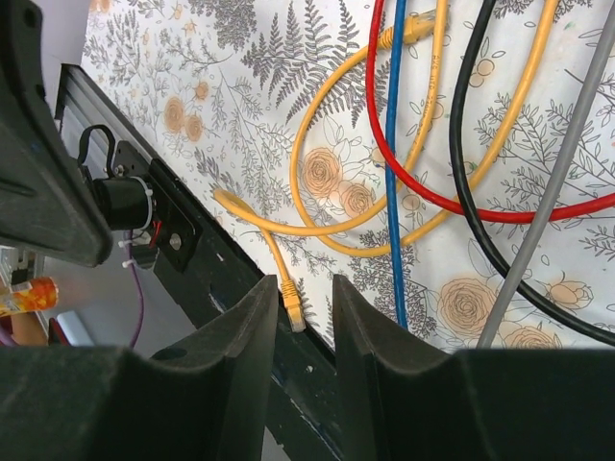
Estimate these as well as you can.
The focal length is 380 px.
Q1. Check the distance from my fingertips to the yellow plug at (291, 298).
A1. 17.9 cm

